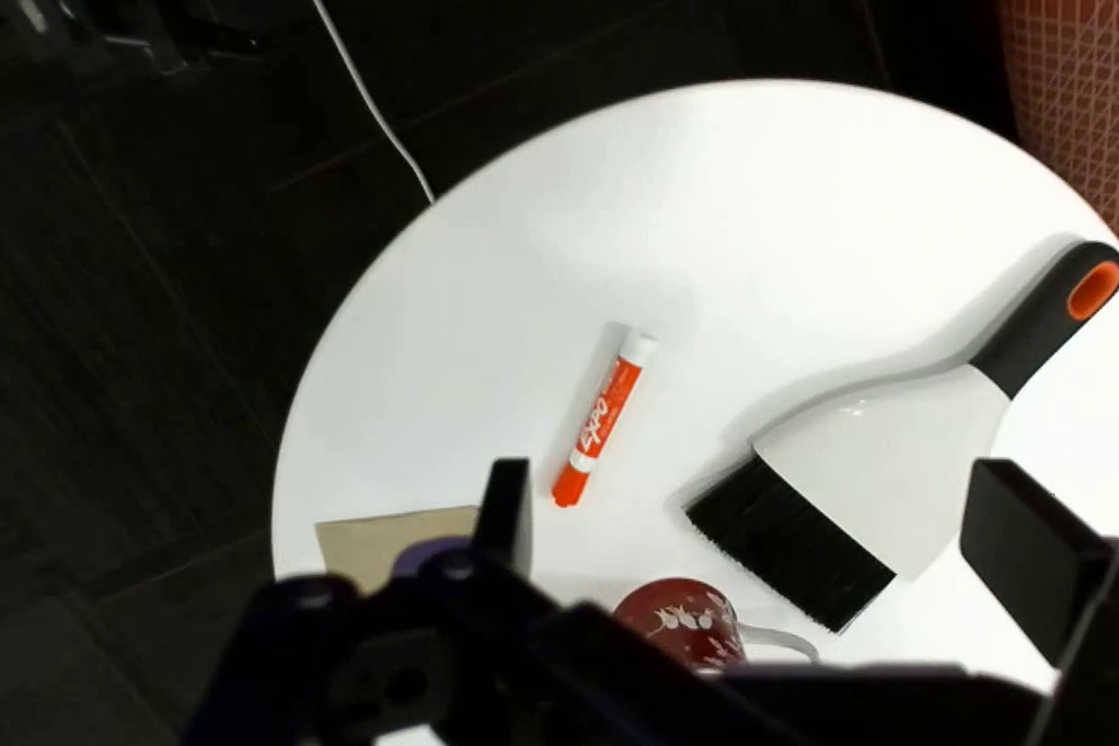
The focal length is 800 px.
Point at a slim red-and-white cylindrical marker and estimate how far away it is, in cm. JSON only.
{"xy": [638, 343], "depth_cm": 47.4}
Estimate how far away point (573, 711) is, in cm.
8.5
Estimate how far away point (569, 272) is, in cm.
45.9
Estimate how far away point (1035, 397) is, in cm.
51.2
